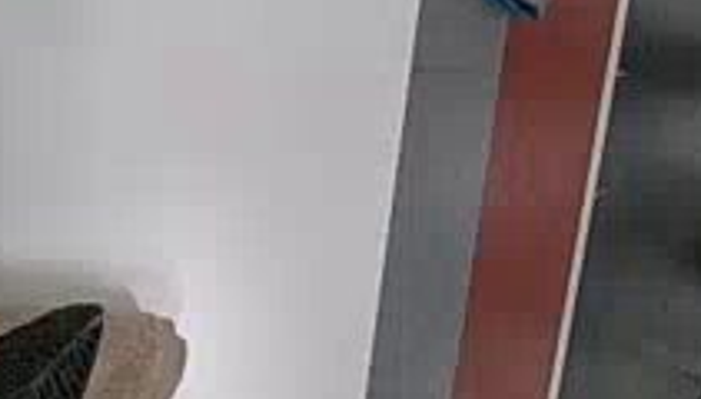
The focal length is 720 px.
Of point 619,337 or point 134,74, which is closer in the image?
point 134,74

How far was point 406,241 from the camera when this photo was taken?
2027mm

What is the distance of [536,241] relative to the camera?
8.685ft

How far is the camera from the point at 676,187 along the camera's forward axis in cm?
389.7

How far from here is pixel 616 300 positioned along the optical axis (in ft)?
11.51

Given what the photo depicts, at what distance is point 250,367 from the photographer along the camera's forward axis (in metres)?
0.45

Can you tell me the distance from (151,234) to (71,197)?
0.162ft

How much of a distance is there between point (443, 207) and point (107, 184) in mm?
1826

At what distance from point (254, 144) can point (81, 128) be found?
0.10 meters

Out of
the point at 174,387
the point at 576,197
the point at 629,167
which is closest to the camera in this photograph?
the point at 174,387

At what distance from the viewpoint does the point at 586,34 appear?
2562mm

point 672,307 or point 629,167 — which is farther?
point 672,307

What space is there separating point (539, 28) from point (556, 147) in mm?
492

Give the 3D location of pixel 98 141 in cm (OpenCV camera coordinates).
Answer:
(-11.4, -2.7, 33.2)

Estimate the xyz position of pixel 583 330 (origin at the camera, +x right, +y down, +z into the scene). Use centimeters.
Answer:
(104.5, 58.4, 325.0)

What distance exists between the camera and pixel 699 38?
11.944ft

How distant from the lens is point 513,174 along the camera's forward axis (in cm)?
239.8

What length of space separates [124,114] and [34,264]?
76 millimetres

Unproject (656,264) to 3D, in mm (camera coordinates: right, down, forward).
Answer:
(1673, 352, 3904)

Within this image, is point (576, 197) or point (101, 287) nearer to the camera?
point (101, 287)

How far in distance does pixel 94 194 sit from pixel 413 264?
1.77 meters

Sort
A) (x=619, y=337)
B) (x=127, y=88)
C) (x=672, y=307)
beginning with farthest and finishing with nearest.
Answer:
(x=672, y=307) → (x=619, y=337) → (x=127, y=88)

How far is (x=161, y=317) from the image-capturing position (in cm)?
38.7
